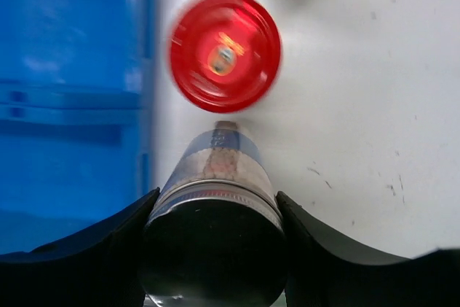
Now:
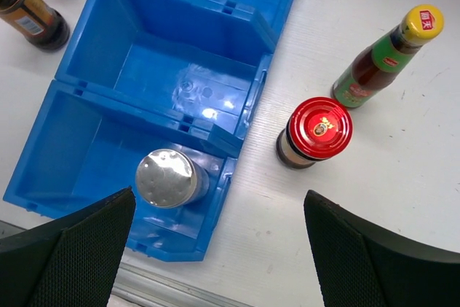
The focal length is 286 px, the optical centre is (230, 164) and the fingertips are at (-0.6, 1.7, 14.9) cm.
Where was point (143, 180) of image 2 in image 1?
out of view
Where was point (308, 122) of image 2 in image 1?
[195, 55]
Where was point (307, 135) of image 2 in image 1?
[202, 82]
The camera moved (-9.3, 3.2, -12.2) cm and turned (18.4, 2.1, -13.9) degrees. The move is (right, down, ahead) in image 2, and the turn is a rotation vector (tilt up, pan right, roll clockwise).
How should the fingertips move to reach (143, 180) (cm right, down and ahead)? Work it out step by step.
In image 1: out of view, so can't triangulate
Depth ≈ 27.6 cm
Right of the camera = (x − centre x) × depth / focal length = (143 − 230) × 27.6 / 286 = -8.4 cm
Down from the camera = (y − centre y) × depth / focal length = (180 − 164) × 27.6 / 286 = 1.5 cm
Offset = (right, down, depth) − fingertips = (-8.4, 1.5, 27.6) − (-0.6, 1.7, 14.9) = (-7.8, -0.2, 12.7) cm
Would closing now pinch that exact spot? no
